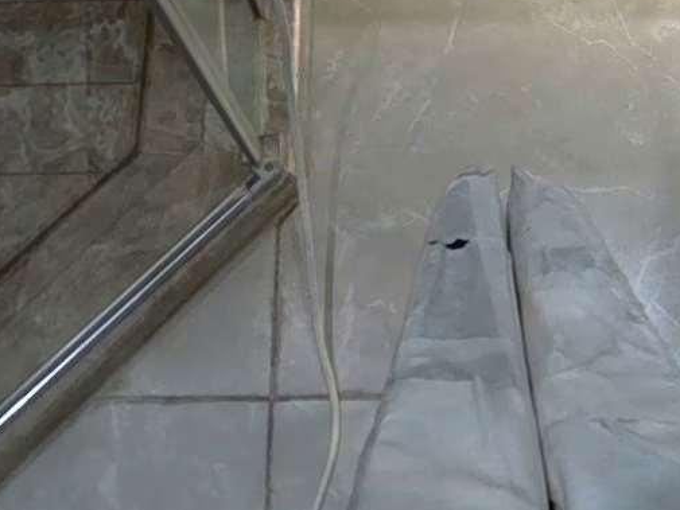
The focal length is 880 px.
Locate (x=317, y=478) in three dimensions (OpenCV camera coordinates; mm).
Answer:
(-17, 165, 649)

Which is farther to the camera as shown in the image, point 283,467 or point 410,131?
point 410,131

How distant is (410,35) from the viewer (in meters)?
0.740

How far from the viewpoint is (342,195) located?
71.1 cm

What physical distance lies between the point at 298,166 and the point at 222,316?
0.134 metres

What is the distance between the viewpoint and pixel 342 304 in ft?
2.254

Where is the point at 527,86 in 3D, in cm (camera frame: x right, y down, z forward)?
(15.6, -14.0, 71.6)

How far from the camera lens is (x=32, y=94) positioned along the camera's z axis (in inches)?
28.92

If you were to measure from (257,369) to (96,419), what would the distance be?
12.5 cm

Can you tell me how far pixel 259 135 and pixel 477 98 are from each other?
18.4 centimetres

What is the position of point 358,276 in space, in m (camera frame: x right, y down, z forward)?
(0.015, 0.017, 0.692)

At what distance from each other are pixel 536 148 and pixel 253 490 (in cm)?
34.6

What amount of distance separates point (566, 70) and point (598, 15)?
5.9 cm

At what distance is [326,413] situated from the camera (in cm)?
66.3

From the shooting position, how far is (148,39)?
0.740 metres

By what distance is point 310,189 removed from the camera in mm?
717

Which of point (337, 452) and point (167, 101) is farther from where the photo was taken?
point (167, 101)

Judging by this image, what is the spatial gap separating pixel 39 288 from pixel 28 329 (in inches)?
1.34

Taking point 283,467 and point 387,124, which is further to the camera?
point 387,124

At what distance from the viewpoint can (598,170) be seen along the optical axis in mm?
691

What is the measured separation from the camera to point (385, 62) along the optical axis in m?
0.737
